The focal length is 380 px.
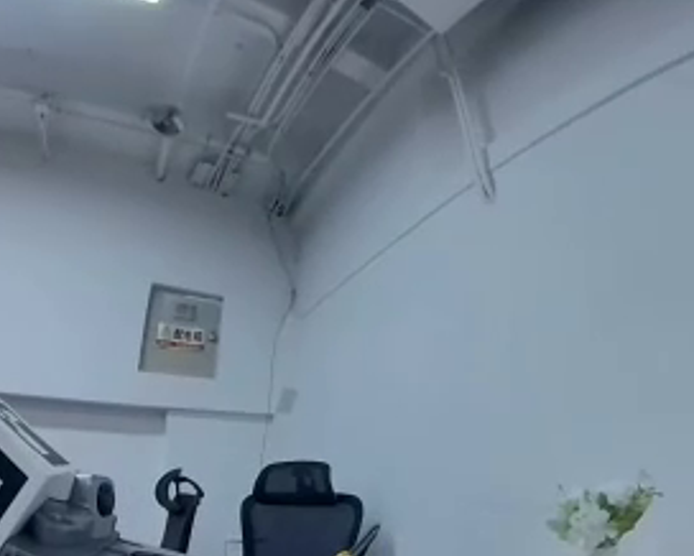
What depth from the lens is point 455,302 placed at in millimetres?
1353

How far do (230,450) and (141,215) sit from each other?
1646 millimetres

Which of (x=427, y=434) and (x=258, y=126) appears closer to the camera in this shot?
(x=427, y=434)

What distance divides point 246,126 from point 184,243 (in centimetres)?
85.1

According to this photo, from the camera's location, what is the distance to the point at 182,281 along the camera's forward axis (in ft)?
8.469

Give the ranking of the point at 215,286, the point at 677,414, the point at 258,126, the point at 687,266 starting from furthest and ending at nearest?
1. the point at 215,286
2. the point at 258,126
3. the point at 687,266
4. the point at 677,414

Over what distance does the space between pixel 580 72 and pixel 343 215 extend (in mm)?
1510

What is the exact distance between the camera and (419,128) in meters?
1.938

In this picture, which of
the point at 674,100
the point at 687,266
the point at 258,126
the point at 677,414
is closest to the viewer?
the point at 677,414

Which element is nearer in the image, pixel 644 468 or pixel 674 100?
pixel 644 468

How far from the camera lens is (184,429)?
86.69 inches

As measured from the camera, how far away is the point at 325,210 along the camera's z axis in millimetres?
2667

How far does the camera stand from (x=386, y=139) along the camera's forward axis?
2.209 metres

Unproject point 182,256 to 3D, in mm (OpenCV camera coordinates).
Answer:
(-1095, -174, 2650)

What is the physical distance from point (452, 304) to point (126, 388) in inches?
75.96

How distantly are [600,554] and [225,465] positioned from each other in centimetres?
227.2

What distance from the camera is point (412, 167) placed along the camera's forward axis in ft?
6.182

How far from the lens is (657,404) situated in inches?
25.58

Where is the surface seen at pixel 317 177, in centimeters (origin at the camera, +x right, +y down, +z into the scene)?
(-20.8, -69.6, 279.6)

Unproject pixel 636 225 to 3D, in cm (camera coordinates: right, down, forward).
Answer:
(72.4, -18.1, 84.1)

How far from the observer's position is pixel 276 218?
3.113 meters

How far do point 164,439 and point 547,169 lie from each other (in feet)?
7.855
